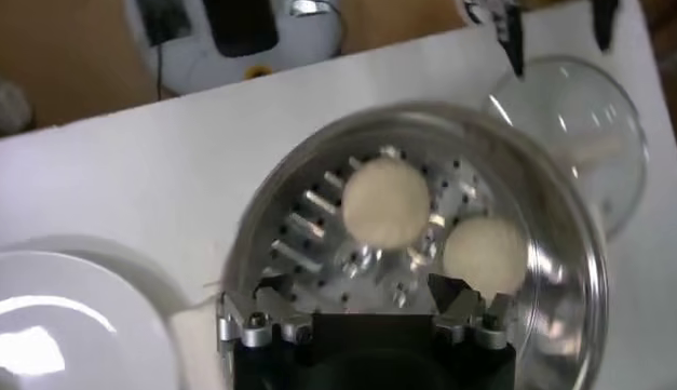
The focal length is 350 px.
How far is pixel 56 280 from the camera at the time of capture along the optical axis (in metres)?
0.396

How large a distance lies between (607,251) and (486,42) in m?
0.360

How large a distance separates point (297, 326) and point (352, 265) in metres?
0.174

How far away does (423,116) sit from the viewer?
0.277m

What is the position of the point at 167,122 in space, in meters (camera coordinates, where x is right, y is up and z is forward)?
(-0.209, 0.089, 0.437)

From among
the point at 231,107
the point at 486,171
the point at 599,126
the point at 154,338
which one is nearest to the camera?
the point at 486,171

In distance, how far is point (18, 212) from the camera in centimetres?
40.7

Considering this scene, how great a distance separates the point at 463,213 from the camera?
336 mm

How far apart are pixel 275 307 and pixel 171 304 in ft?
1.067

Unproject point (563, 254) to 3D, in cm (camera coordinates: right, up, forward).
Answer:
(20.1, -5.3, 31.0)

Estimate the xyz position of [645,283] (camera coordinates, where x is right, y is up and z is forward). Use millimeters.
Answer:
(471, -136, 528)

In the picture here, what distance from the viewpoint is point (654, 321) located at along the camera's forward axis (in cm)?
52.9

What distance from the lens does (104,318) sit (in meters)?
0.406

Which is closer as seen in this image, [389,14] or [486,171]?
[486,171]

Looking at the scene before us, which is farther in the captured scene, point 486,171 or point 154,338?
point 154,338

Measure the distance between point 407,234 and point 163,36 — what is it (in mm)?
948

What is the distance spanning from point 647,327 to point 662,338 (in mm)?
32

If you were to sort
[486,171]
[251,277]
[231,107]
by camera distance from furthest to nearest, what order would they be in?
[231,107] > [486,171] > [251,277]

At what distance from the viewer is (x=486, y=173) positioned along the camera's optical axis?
33.8cm

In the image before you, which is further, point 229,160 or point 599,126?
point 599,126

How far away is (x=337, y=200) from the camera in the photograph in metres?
0.317

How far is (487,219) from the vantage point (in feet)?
1.007

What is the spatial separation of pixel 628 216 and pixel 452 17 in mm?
1123
